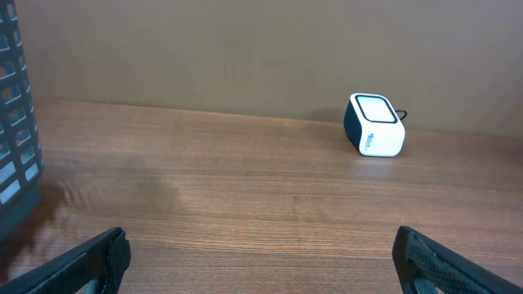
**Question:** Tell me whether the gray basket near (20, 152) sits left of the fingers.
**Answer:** yes

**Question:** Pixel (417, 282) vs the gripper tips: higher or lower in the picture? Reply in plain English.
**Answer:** In the picture, pixel (417, 282) appears lower than the gripper tips.

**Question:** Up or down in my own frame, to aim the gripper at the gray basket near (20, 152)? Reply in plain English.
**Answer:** For pointing at the gray basket near (20, 152), the required vertical shift in the gripper's own frame is down.

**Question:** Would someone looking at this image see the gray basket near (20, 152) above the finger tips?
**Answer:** Yes.

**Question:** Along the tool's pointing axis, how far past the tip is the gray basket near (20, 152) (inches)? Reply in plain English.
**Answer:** Along the tool axis, the gray basket near (20, 152) sits beyond the tool tip by 6.9in.

